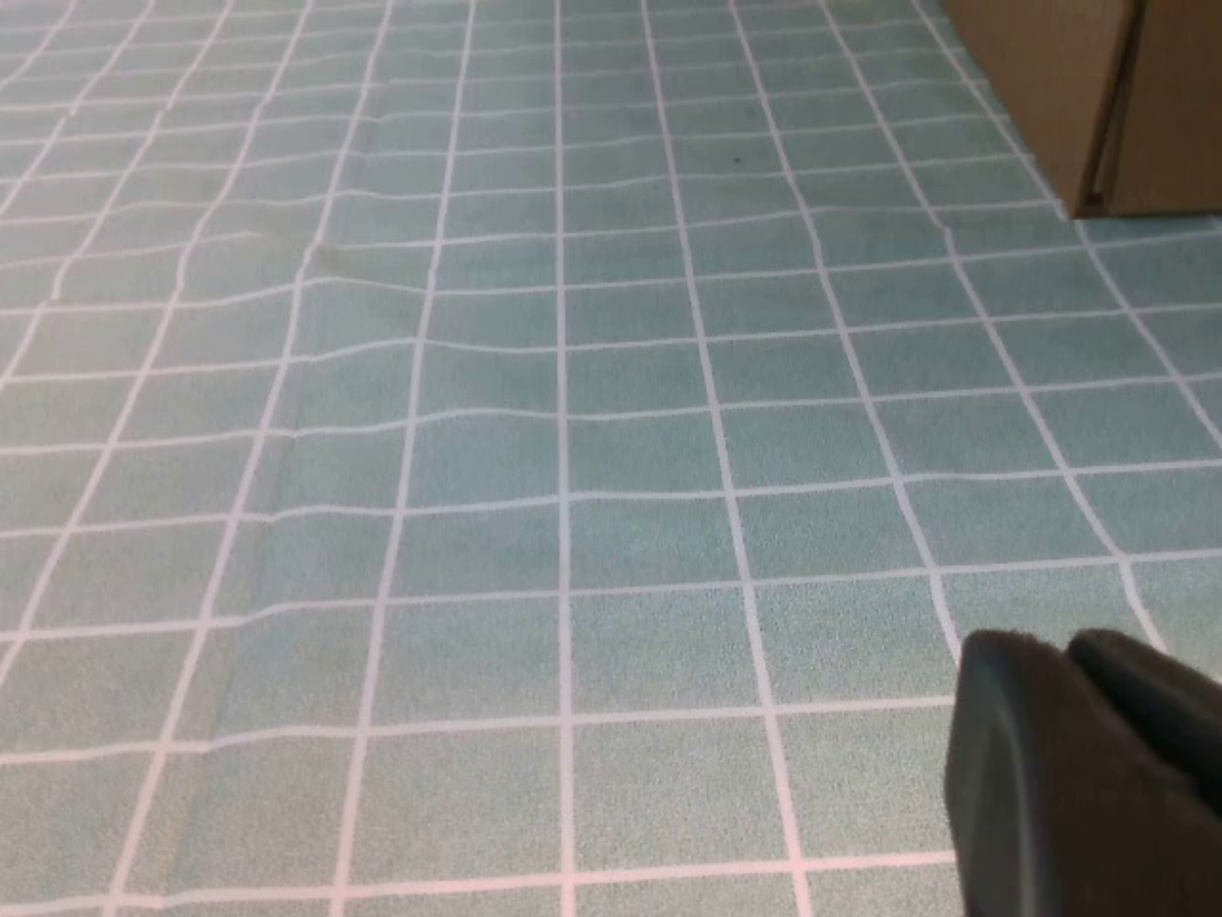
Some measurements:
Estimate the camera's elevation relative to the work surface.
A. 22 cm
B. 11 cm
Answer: A
